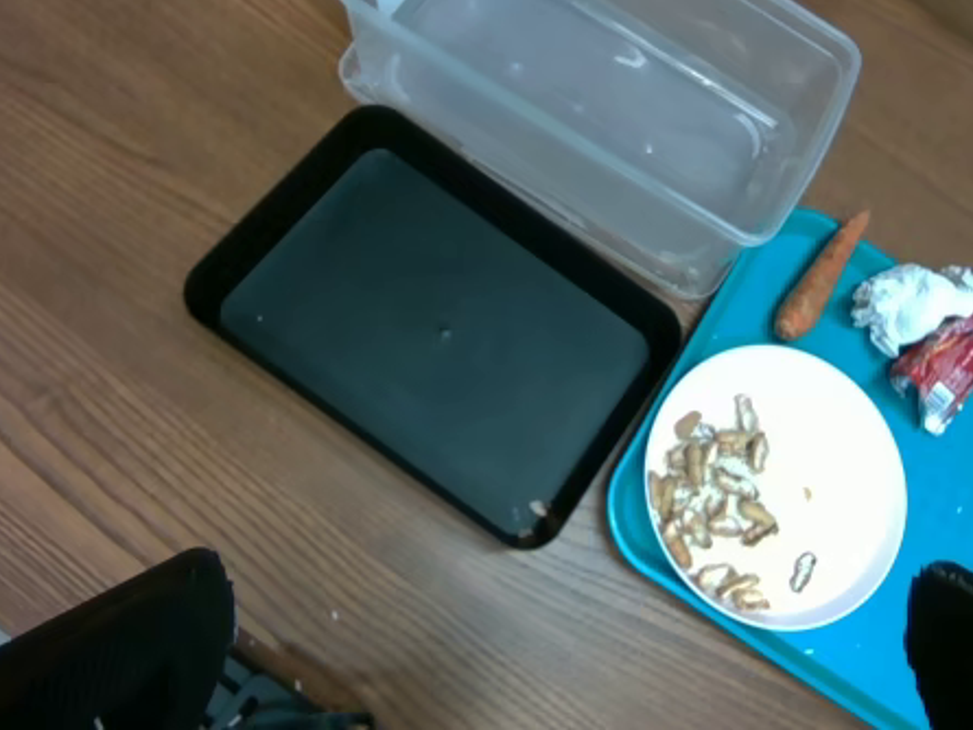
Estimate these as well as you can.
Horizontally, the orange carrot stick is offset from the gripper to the right.
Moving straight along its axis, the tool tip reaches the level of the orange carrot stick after 15 in.
